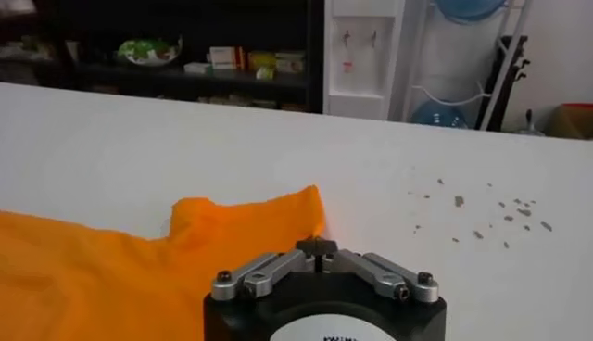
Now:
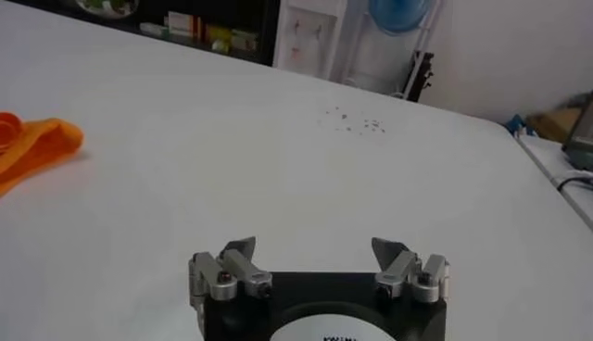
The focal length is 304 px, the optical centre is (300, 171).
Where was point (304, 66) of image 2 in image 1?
[360, 81]
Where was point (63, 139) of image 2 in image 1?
out of view
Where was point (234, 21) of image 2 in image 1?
[277, 44]
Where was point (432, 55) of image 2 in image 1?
[525, 38]
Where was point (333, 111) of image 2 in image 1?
[435, 193]
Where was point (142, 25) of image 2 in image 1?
[186, 66]
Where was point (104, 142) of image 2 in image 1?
out of view
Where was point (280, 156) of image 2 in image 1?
out of view
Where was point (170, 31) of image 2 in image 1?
[213, 68]
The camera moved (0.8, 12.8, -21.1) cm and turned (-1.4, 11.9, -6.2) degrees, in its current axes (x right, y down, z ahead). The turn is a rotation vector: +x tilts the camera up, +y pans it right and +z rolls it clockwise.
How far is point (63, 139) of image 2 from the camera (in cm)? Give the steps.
Match in image 1: out of view, so can't triangulate
Depth ≈ 30.5 cm
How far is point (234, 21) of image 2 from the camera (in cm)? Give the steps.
Match in image 1: (277, 44)
Lens distortion: small
Without the rotation = (277, 44) rotated by (1.4, -11.9, 6.2) degrees = (226, 25)
Shift in x = 226 - 234 = -8 px, too small to triangulate
Depth ≈ 174.9 cm
